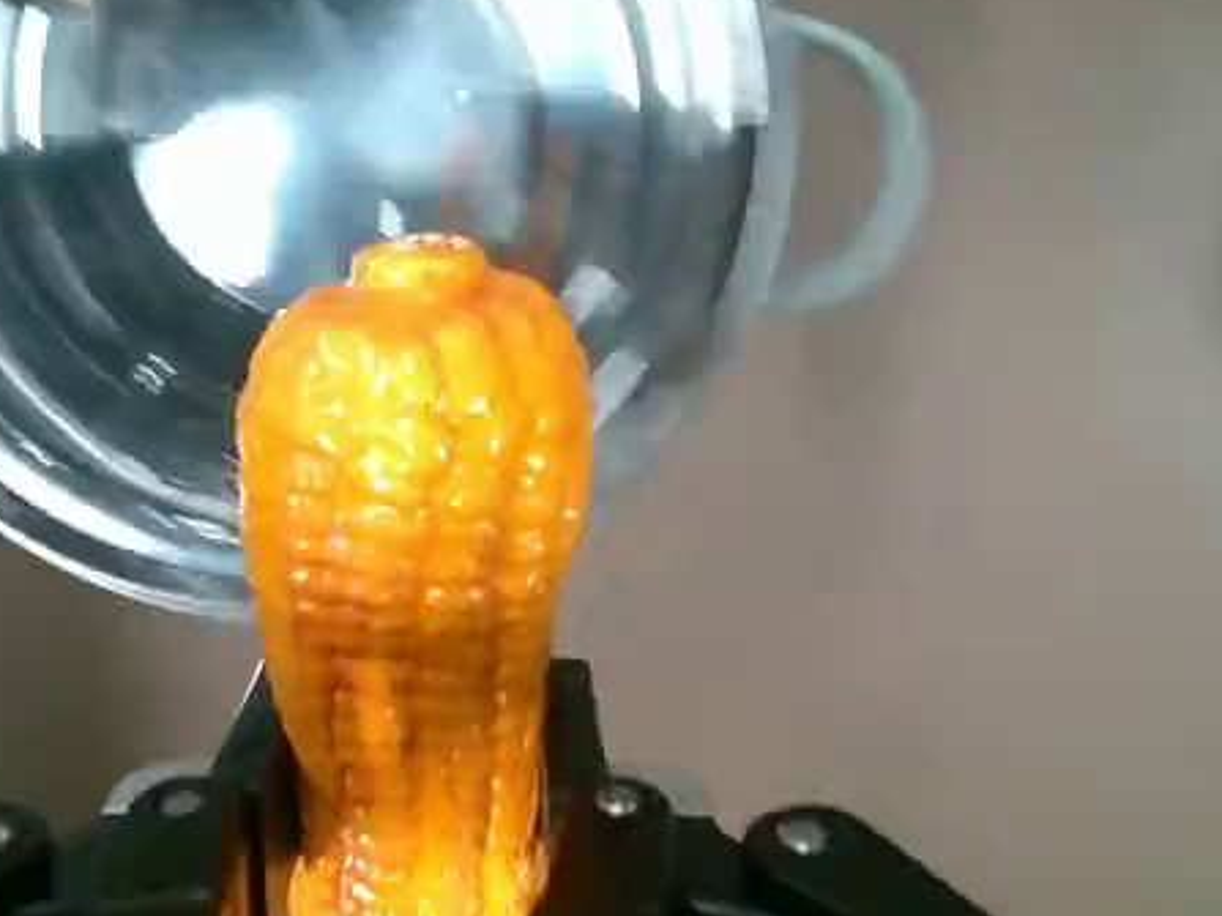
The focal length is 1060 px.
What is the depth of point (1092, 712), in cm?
41.9
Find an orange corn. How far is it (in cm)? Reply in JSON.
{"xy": [414, 406], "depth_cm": 11.4}
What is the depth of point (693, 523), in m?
0.407
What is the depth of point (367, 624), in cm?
11.8
